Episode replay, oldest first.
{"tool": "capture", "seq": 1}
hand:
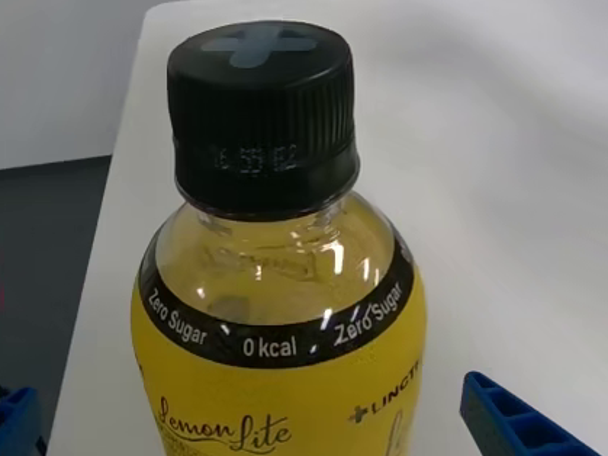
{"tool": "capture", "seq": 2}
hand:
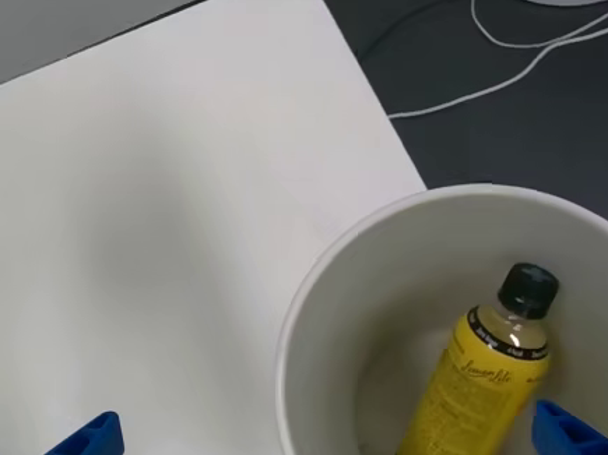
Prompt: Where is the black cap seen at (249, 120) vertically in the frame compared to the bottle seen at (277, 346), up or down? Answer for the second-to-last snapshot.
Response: up

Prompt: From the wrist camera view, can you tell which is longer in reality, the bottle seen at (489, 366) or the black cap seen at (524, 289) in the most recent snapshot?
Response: the bottle

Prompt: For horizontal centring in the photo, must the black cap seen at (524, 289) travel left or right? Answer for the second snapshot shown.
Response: left

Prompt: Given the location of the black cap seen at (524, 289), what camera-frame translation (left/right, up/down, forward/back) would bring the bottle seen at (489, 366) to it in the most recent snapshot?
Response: right: 1.9 cm, up: 4.7 cm and back: 0.7 cm

